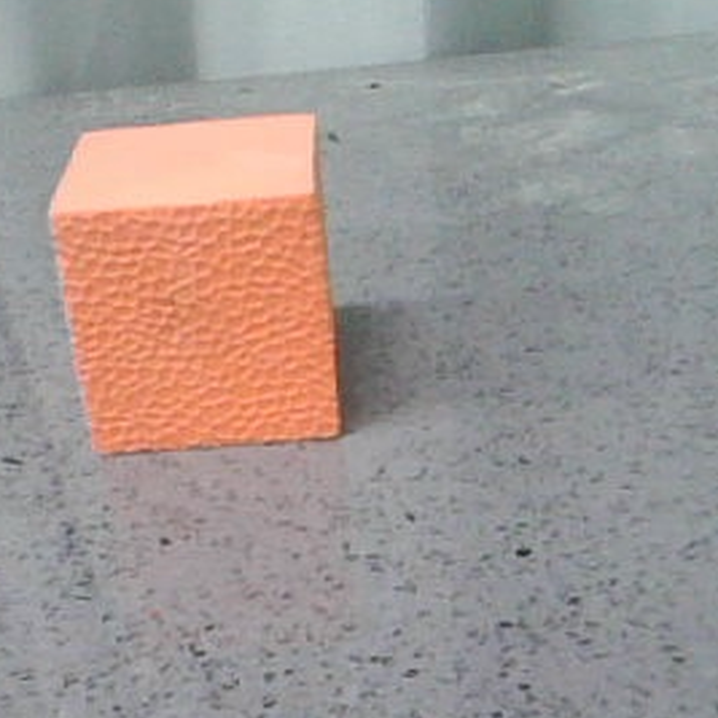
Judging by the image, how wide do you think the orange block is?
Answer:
0.059 meters
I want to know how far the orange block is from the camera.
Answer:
0.292 meters
